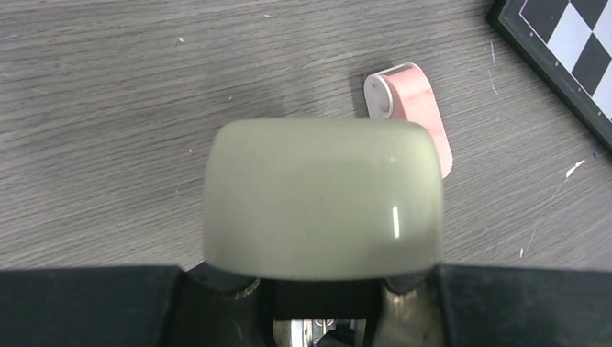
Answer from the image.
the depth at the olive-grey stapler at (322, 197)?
0.083 meters.
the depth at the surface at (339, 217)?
0.082 meters.
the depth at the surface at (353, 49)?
0.223 meters.
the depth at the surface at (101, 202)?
0.188 meters.
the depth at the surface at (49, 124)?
0.173 meters.
